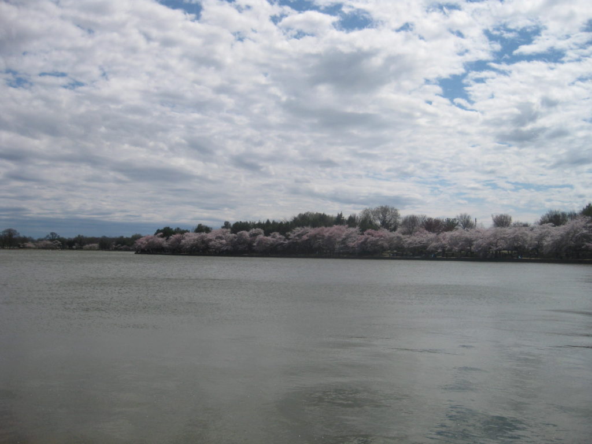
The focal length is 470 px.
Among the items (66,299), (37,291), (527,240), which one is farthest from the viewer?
(527,240)

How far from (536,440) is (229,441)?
367cm

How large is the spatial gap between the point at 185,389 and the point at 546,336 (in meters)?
9.67

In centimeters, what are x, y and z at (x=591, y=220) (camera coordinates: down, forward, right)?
(-21, 6731, 4278)

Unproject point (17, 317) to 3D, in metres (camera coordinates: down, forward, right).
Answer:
(3.02, 14.66, -8.77)

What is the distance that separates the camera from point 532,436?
18.8ft

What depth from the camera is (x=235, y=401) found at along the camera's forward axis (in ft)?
22.4

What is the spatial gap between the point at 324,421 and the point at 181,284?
24.8 meters

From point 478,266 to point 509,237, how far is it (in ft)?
63.9

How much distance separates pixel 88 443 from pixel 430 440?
4019mm

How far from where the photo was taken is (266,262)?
73.9 meters

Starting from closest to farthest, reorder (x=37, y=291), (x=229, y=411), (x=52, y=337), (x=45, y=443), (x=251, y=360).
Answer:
(x=45, y=443)
(x=229, y=411)
(x=251, y=360)
(x=52, y=337)
(x=37, y=291)

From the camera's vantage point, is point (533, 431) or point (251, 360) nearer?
point (533, 431)

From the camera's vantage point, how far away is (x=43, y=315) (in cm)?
1515

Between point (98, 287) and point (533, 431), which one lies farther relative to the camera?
point (98, 287)

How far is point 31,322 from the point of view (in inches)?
542

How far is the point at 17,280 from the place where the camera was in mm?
31266

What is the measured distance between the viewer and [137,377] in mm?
7988

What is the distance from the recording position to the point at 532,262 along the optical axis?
7119 centimetres

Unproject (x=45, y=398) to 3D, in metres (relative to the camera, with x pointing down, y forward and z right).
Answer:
(2.58, 6.80, -3.67)

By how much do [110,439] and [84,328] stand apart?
8.24 meters

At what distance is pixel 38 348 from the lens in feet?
33.2

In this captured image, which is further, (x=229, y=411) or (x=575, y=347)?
(x=575, y=347)
